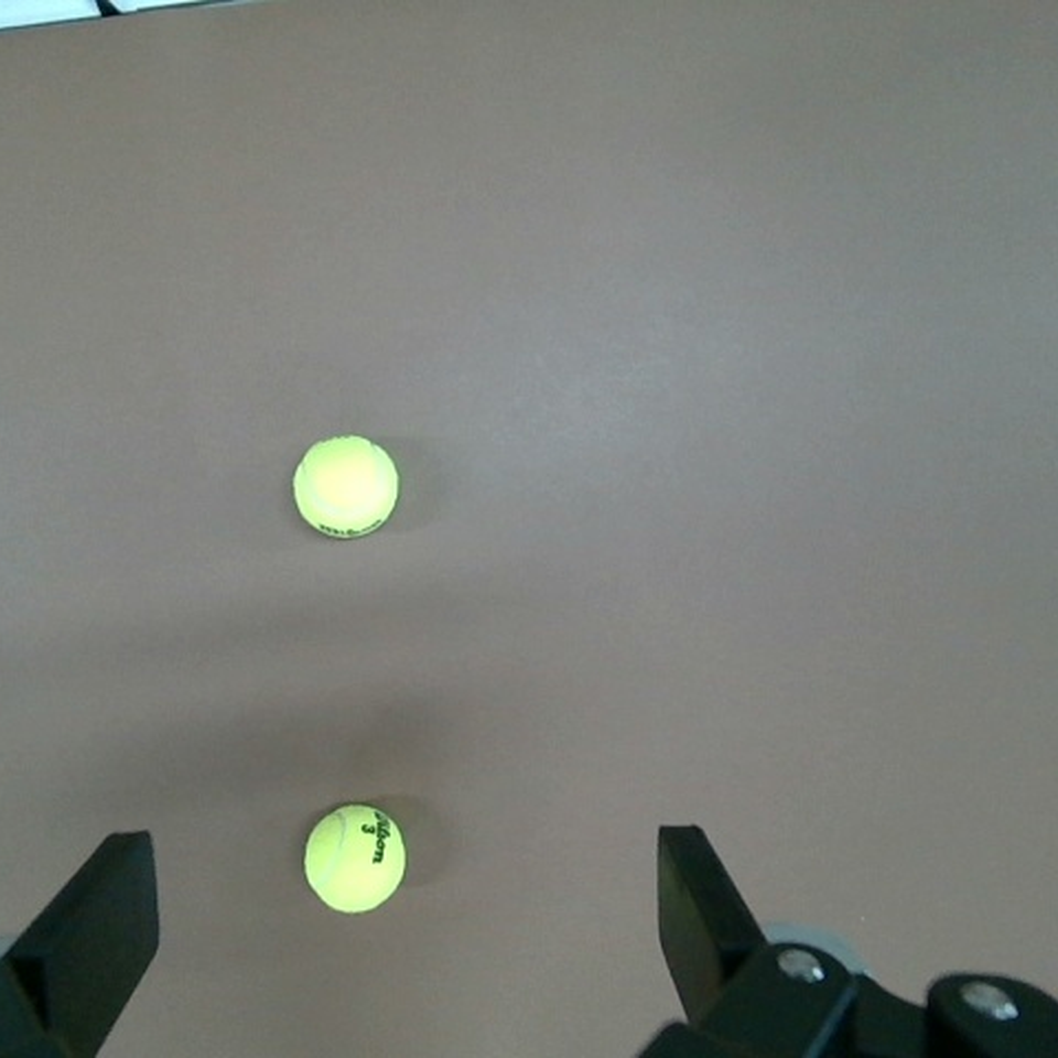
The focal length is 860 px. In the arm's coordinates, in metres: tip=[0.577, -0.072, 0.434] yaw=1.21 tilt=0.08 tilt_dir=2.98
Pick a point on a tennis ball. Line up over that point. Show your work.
Tennis ball: pixel (353, 847)
Spot straight below the gripper: (452, 592)
Gap right in the picture ≈ -0.066 m
Gap up in the picture ≈ -0.160 m
Picture right, in the arm's axes = (cos(yaw), sin(yaw)) = (cos(1.21), sin(1.21)) = (0.353, 0.936)
Picture up, in the arm's axes = (-sin(yaw), cos(yaw)) = (-0.936, 0.353)
Move = gap right * picture right + gap up * picture up = -0.066 * (0.353, 0.936) + (-0.160) * (-0.936, 0.353) = (0.126, -0.118) m
New position = tip + move = (0.577, -0.072) + (0.126, -0.118) = (0.703, -0.190) m
Length of the move = sqrt(0.126^2 + (-0.118)^2) = 0.173 m
Lined up before moving (within 0.02 m)? 0.173 >= 0.02, so no
